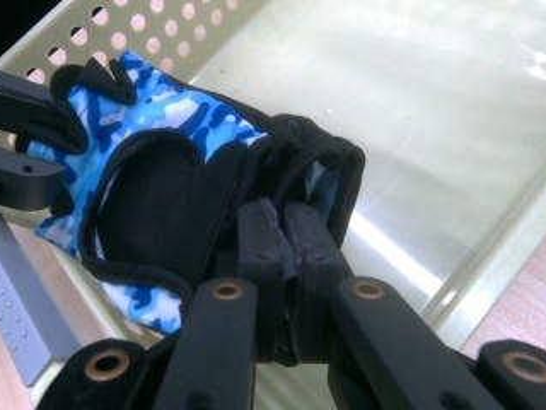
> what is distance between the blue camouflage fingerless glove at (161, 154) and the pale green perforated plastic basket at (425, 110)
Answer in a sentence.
My estimate is 135 millimeters.
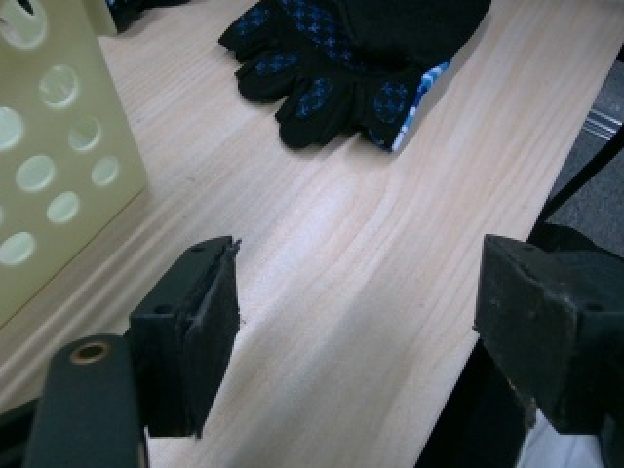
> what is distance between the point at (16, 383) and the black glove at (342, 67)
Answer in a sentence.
My estimate is 152 millimeters.
